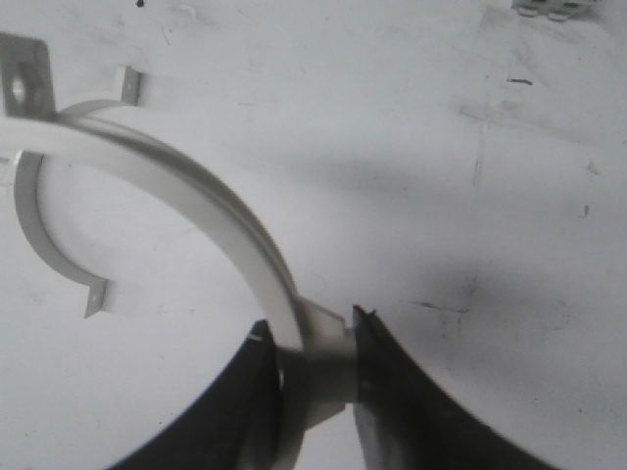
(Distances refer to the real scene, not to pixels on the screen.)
distance from the spot at pixel (99,351) to the spot at pixel (313,102) is roughly 0.206 meters
The z-distance from the camera to the spot at pixel (33,24) is 0.297 meters.
Seen from the camera, the spot at pixel (60,178) lies at a depth of 0.302 meters.
The nearer to the camera, of the spot at pixel (120,139) and the spot at pixel (313,102), is the spot at pixel (120,139).
